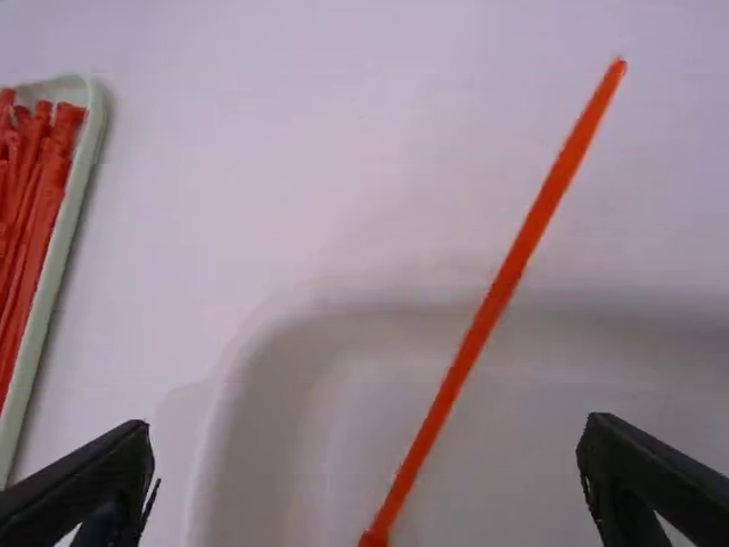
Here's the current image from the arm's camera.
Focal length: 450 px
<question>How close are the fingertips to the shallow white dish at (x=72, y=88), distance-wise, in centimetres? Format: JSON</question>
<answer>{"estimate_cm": 32.0}</answer>
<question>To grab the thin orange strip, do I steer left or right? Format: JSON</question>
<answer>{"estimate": "right"}</answer>
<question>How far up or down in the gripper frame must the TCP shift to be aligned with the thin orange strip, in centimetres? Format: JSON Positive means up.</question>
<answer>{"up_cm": 3.8}</answer>
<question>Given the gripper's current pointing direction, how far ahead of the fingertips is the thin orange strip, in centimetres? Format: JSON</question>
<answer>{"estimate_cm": 9.9}</answer>
